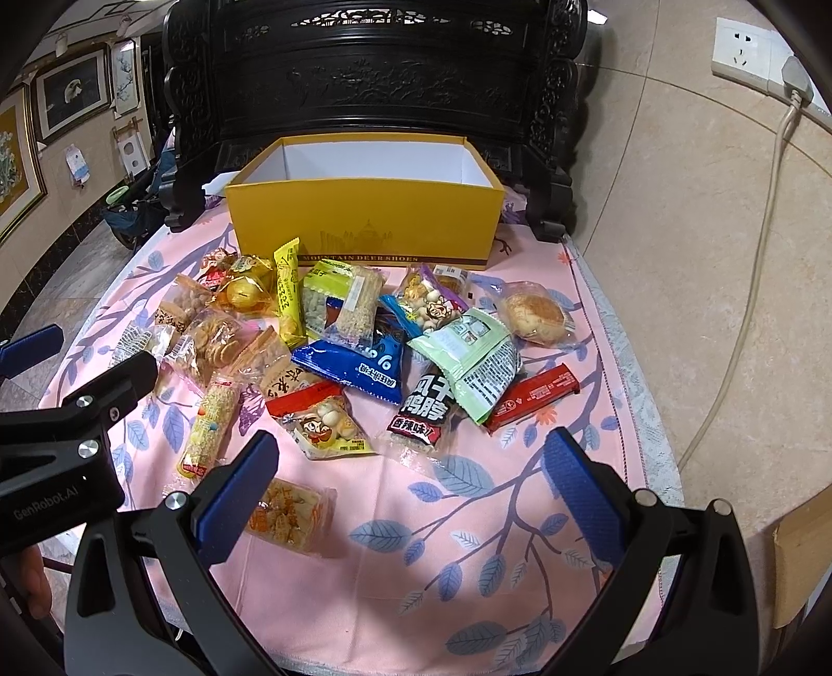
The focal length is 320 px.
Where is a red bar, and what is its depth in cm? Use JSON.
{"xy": [536, 398], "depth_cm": 27.4}
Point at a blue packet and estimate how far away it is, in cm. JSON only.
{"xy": [359, 364], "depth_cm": 25.7}
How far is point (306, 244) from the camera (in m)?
0.363
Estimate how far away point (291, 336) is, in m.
0.290
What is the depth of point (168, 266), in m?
0.373
